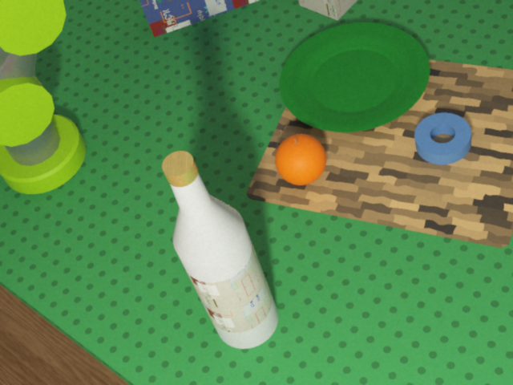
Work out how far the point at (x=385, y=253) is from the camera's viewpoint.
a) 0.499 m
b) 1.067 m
b
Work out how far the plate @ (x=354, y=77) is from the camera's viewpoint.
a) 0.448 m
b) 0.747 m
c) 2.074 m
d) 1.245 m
d
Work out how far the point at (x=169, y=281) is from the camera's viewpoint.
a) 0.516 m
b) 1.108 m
b
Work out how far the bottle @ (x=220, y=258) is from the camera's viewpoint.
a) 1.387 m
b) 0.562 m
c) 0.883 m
c
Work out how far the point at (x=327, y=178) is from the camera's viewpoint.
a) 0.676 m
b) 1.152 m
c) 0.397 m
b
